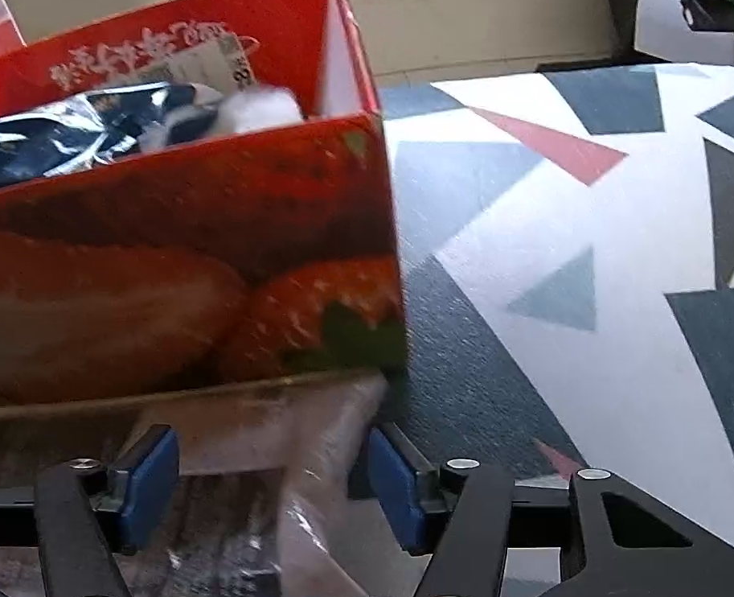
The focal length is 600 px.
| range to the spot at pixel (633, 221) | 325 millimetres |
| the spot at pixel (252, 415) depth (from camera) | 265 millimetres |
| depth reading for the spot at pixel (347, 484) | 236 millimetres |
